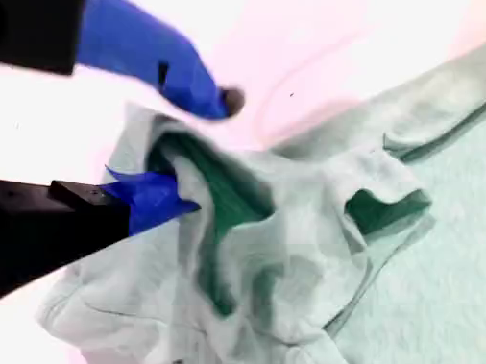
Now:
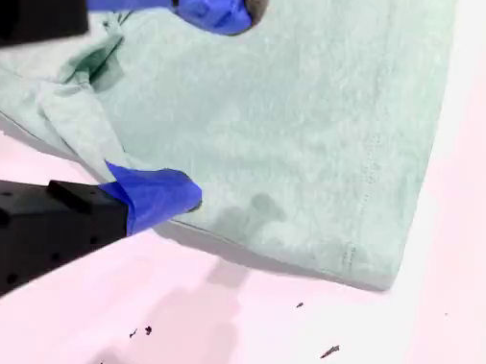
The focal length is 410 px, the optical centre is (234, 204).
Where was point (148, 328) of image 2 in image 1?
out of view
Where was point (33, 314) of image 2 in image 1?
out of view
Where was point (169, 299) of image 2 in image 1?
out of view
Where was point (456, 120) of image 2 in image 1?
out of view
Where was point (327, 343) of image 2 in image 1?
out of view
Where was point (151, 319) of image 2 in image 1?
out of view
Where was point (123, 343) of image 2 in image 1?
out of view
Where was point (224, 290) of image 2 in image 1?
out of view
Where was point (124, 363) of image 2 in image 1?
out of view
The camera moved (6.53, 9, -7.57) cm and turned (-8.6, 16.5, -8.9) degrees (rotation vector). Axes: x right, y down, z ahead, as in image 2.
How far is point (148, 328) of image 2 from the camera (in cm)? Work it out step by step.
Same point in image 1: out of view, so can't triangulate
Estimated depth ≈ 16.5 cm
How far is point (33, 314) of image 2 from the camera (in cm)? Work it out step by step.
Same point in image 1: out of view, so can't triangulate
Estimated depth ≈ 18.1 cm
